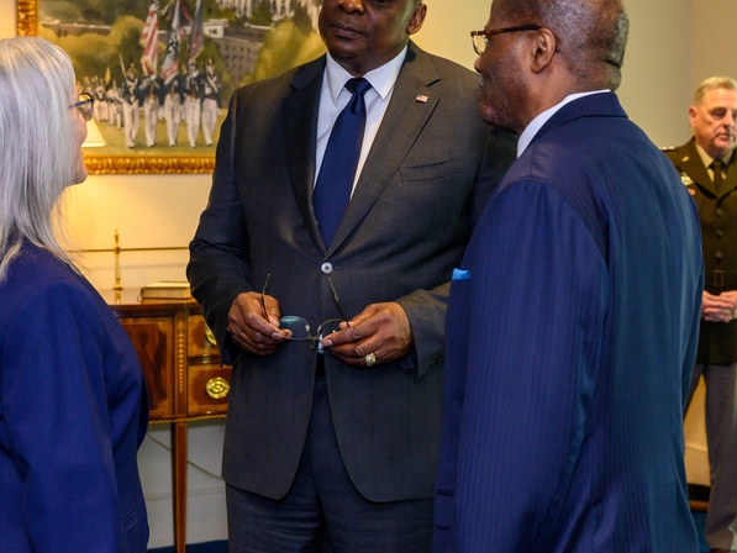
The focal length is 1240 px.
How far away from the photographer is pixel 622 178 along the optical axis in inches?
68.4

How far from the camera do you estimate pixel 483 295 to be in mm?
1685

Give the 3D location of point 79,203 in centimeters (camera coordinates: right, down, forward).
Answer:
(-119, -30, 516)

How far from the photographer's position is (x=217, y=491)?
220 inches

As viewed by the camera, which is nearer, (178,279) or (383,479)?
(383,479)

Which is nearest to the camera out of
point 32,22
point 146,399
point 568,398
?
point 568,398

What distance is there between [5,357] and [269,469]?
88cm

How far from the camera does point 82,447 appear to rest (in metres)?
1.75

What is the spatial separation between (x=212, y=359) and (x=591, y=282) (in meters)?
3.46

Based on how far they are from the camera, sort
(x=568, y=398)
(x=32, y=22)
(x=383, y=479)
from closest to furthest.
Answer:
(x=568, y=398) < (x=383, y=479) < (x=32, y=22)

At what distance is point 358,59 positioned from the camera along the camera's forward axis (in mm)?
2645

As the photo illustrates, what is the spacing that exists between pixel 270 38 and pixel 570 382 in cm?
406

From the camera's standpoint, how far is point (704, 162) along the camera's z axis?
5.38m

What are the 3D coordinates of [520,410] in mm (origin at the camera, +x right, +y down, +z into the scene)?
(201, 177, 1640)

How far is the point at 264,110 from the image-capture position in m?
2.77

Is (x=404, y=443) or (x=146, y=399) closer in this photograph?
(x=146, y=399)

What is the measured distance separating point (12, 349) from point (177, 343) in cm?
316

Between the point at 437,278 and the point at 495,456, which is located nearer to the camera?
the point at 495,456

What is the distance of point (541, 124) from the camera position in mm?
1832

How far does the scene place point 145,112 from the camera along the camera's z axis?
529 centimetres

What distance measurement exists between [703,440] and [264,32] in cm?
302

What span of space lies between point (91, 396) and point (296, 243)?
89 cm

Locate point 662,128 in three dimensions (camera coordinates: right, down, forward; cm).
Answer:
(154, -77, 649)
